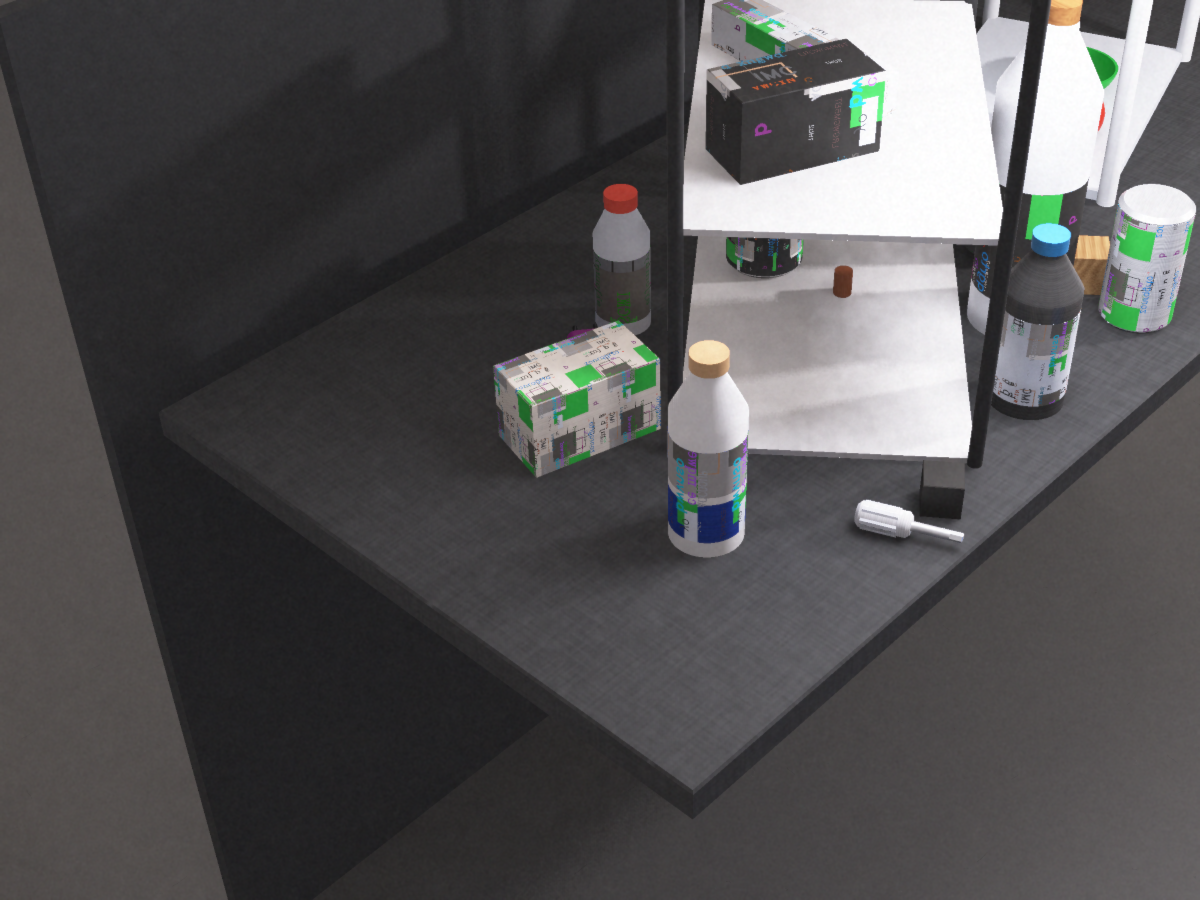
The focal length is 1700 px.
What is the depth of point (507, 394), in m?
1.405
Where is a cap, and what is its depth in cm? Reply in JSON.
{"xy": [842, 281], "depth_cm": 158.5}
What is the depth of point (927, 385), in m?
1.489
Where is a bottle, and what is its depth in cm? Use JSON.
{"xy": [622, 262], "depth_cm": 151.6}
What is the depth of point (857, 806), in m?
2.243
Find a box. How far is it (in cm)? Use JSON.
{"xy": [794, 110], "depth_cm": 132.4}
